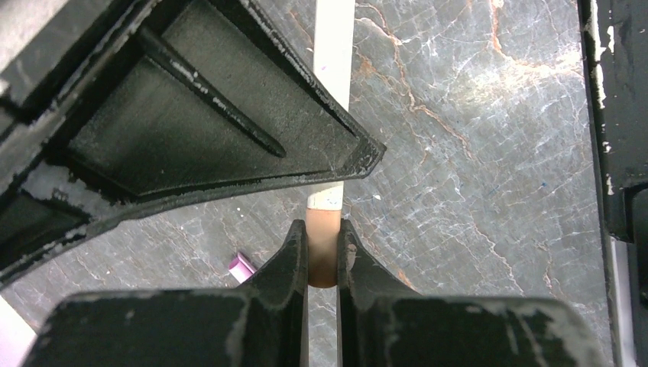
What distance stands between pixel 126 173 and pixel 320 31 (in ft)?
0.243

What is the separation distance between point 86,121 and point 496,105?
241 mm

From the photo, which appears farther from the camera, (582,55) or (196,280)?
(196,280)

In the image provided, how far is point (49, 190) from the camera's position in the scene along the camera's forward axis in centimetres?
7.1

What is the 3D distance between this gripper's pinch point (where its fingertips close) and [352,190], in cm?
13.8

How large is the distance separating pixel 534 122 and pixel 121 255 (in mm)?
426

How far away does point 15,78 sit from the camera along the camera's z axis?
0.055 meters

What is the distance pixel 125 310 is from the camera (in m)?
0.034

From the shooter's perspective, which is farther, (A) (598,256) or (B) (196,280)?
(B) (196,280)

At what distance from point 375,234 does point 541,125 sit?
0.155 metres

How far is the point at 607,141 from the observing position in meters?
0.232

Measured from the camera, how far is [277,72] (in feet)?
0.319

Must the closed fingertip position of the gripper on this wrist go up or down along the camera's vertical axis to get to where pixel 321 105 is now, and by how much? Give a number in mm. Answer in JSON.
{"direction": "up", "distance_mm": 44}

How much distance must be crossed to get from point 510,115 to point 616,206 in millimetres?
112

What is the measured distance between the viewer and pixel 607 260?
270 mm

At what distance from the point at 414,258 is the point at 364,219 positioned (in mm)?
60

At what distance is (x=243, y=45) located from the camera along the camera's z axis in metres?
0.089

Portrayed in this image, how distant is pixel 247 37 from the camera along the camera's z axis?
8.9cm

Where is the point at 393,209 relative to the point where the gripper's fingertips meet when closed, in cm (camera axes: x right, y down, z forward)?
(5.8, 0.3, 13.6)

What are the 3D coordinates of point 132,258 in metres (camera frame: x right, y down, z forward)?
(-0.223, 0.084, 0.371)

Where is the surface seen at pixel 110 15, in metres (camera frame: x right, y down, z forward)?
(-0.041, -0.031, 0.061)

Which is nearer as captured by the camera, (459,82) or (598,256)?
(459,82)

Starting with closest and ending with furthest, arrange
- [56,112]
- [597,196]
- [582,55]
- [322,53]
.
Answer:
[56,112]
[322,53]
[582,55]
[597,196]

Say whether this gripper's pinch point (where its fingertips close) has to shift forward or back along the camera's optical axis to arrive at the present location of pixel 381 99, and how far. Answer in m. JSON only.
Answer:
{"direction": "forward", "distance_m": 0.099}

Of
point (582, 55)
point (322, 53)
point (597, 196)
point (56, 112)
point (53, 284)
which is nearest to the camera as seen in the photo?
point (56, 112)

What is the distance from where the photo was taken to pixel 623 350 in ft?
0.987

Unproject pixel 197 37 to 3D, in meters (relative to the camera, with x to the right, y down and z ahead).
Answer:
(-0.033, -0.037, 0.082)
